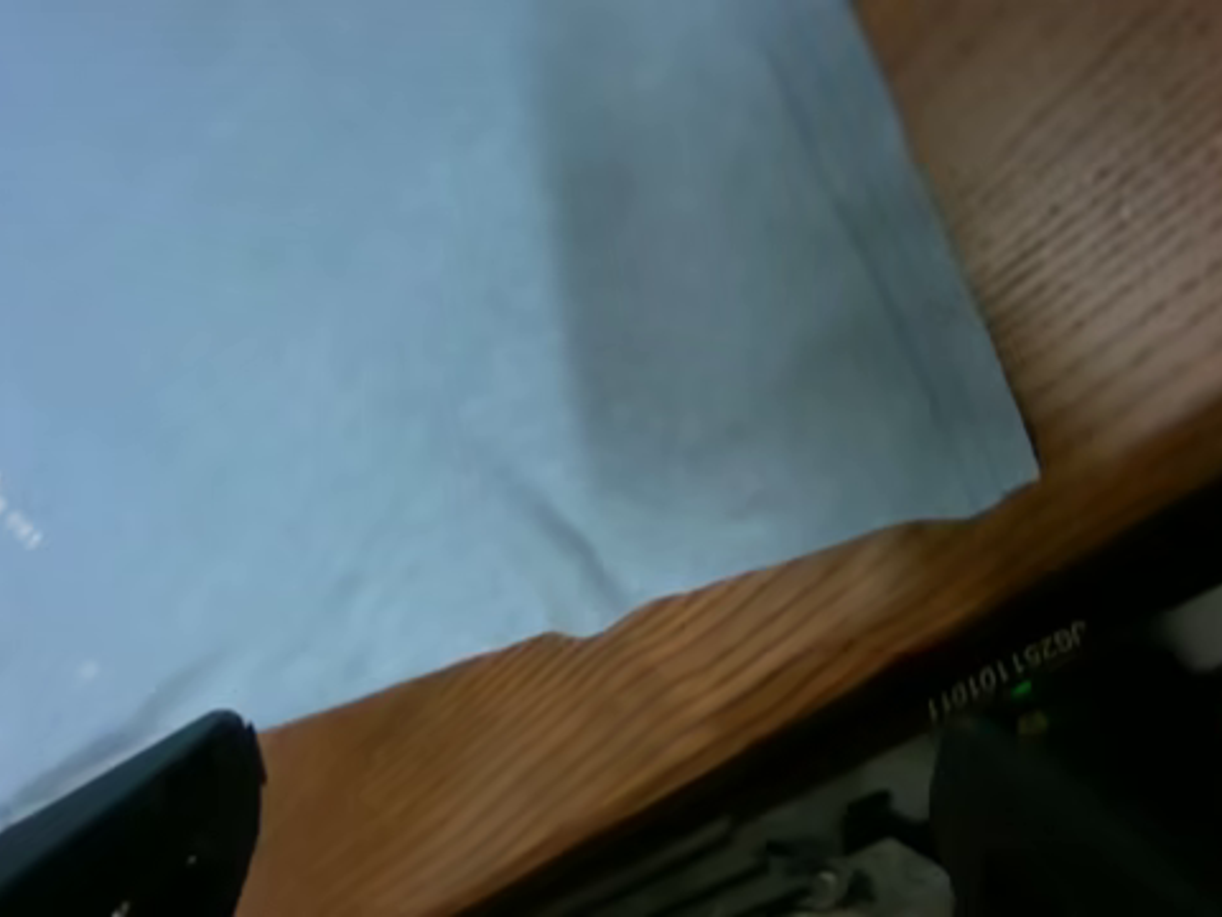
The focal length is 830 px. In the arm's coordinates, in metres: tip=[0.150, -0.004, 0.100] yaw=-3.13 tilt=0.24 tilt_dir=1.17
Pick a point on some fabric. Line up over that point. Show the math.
Fabric: pixel (375, 332)
Spot straight below the gripper: (649, 311)
Gap right in the image: about -0.064 m
Gap up in the image: about -0.010 m
Image right, in the arm's axes = (cos(yaw), sin(yaw)) = (cos(-3.13), sin(-3.13)) = (-1.000, -0.012)
Image up, in the arm's axes = (-sin(yaw), cos(yaw)) = (0.012, -1.000)
Move = gap right * image right + gap up * image up = -0.064 * (-1.000, -0.012) + (-0.010) * (0.012, -1.000) = (0.064, 0.011) m
Goal = tip + move = (0.150, -0.004) + (0.064, 0.011) = (0.214, 0.007) m
Length of the move = sqrt(0.064^2 + 0.011^2) = 0.065 m
Lined up before moving (within 0.02 m)? 0.065 >= 0.02, so no
